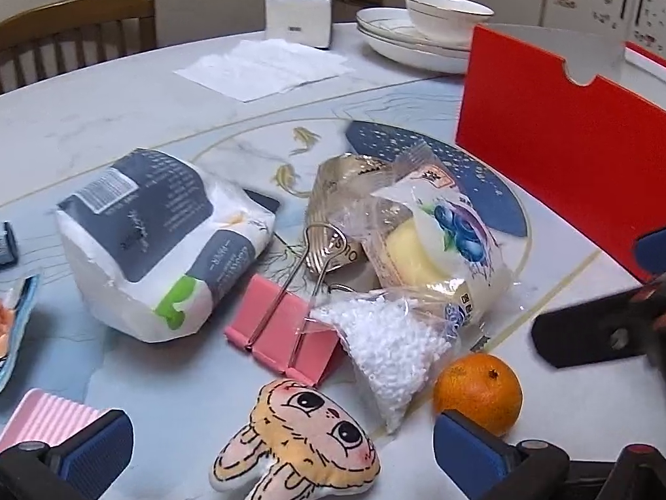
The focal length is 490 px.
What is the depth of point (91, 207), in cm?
19.1
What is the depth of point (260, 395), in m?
0.177
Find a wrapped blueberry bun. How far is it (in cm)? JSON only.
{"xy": [439, 247], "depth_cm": 20.8}
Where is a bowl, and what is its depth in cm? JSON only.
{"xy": [428, 29], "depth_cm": 50.5}
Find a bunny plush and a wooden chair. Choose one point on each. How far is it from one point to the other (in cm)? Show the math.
Bunny plush: at (301, 452), depth ≈ 15.5 cm
Wooden chair: at (66, 39), depth ≈ 100.4 cm
Difference in the image plane ≈ 87.9 cm
Depth difference = 100.4 - 15.5 = 84.9 cm
Distance = √(difference in the image plane² + depth difference²) = √(87.9² + 84.9²) = 122.2 cm
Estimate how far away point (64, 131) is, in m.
0.410
